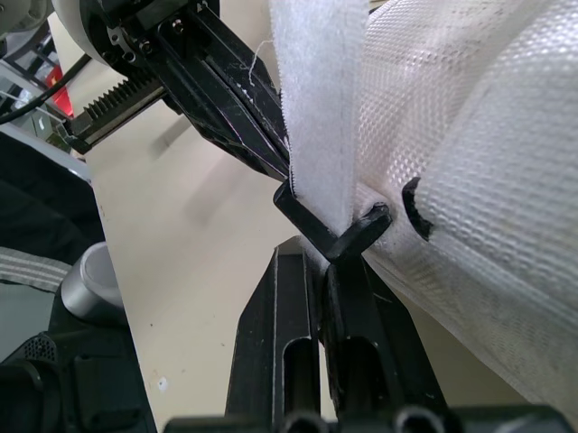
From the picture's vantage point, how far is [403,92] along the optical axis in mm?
74

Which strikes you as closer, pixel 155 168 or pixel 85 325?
pixel 155 168

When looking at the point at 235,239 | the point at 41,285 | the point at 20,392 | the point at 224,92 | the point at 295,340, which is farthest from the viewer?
the point at 41,285

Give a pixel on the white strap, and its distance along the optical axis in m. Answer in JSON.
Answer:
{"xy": [315, 107], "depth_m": 0.058}

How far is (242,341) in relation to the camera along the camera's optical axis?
0.208 feet

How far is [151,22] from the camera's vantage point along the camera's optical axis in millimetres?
116

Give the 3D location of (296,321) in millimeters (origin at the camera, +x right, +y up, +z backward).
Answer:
(1, -19, -65)

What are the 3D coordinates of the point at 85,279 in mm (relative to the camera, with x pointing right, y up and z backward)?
(-181, -53, -312)

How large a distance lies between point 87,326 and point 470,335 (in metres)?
0.314

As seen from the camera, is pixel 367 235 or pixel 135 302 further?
pixel 135 302

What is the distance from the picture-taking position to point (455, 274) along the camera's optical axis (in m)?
0.061

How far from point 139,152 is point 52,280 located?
537mm

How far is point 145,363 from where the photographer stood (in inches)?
6.41

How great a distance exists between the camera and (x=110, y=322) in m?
0.309

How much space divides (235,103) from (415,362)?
0.273 feet

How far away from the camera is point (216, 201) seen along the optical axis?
6.83 inches

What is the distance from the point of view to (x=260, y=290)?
73mm
